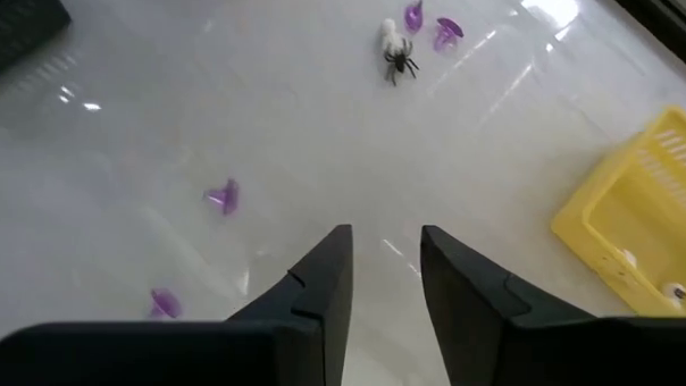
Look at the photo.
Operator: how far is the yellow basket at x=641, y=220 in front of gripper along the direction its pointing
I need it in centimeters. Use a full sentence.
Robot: The forward distance from the fingertips along the gripper's pointing direction to the yellow basket at x=641, y=220 is 16.7 cm.
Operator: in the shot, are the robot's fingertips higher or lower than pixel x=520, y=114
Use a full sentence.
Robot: In the shot, the robot's fingertips appear lower than pixel x=520, y=114.
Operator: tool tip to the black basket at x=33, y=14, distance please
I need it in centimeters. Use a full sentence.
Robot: Measured from the fingertips, the black basket at x=33, y=14 is 27.7 cm away.
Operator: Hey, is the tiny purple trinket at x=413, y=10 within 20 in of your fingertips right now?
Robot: yes
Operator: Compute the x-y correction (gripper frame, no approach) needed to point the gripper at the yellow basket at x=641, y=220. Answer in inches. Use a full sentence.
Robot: Aligning the claw with the yellow basket at x=641, y=220 in gripper coordinates takes 8.3 in right and 2.8 in down.
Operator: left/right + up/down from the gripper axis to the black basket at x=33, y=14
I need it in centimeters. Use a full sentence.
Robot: In the gripper frame, pointing the fingers straight at the black basket at x=33, y=14 calls for a shift of 21.6 cm left and 7.5 cm up.
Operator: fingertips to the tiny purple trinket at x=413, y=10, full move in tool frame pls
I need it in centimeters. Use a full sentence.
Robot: In the end effector's own frame, reaching the tiny purple trinket at x=413, y=10 takes a move of 3.1 cm right, 8.3 cm up and 23.6 cm forward.
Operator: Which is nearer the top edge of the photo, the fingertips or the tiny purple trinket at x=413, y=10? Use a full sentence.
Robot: The tiny purple trinket at x=413, y=10 is closer to the top edge than the fingertips.
